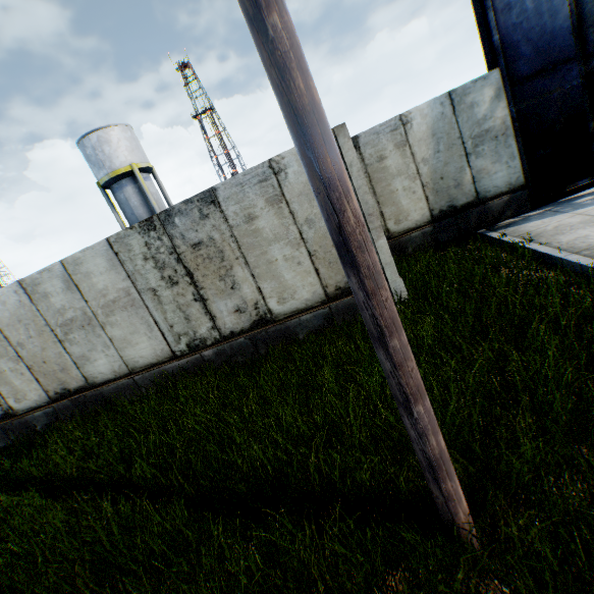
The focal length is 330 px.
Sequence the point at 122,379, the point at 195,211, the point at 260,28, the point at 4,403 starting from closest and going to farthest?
the point at 260,28, the point at 195,211, the point at 122,379, the point at 4,403

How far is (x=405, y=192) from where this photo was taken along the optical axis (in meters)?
8.91

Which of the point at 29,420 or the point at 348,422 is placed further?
the point at 29,420

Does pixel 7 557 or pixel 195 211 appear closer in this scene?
pixel 7 557

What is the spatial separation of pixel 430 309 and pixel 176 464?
454 cm

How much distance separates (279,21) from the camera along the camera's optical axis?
1516mm

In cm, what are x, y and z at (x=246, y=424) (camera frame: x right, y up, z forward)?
(-73, -181, 467)

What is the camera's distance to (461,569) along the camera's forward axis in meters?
2.21

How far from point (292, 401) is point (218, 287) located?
2914 mm

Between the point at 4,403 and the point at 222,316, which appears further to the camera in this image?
the point at 4,403

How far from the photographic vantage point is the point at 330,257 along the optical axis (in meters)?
6.31

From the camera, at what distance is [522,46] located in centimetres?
768

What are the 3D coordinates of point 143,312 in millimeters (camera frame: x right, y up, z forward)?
(-3354, -318, 6993)

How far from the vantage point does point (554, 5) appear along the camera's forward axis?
7398 millimetres

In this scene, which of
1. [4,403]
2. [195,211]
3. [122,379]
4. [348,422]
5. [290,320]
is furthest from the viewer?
[4,403]

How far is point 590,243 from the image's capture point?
19.7 ft

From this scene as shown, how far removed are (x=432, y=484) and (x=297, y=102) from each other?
2639mm

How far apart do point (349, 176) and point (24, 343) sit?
26.9 feet

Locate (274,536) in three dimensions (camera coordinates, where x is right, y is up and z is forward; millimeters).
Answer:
(-205, -2142, 2970)

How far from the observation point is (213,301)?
22.3 feet

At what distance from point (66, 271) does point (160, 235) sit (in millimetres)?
2332

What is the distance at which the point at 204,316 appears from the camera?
6.92 meters

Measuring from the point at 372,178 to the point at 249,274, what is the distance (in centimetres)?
469
